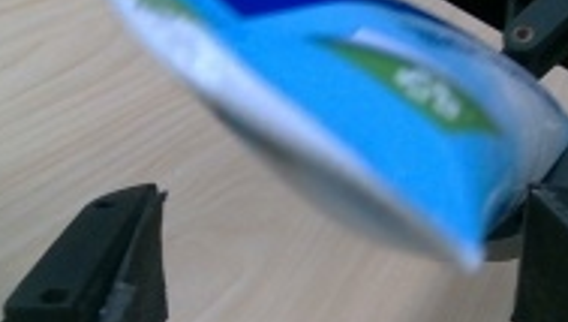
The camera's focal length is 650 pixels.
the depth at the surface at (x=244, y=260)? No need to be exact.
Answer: Approximately 24 cm.
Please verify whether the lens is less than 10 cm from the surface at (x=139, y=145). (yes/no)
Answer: No.
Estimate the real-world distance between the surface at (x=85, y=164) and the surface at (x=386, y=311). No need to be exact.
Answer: Approximately 13 cm.
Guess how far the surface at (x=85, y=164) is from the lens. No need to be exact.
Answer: Approximately 25 cm.
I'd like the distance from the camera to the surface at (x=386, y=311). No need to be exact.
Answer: Approximately 25 cm.
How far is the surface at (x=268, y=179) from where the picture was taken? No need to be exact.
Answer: Approximately 28 cm.
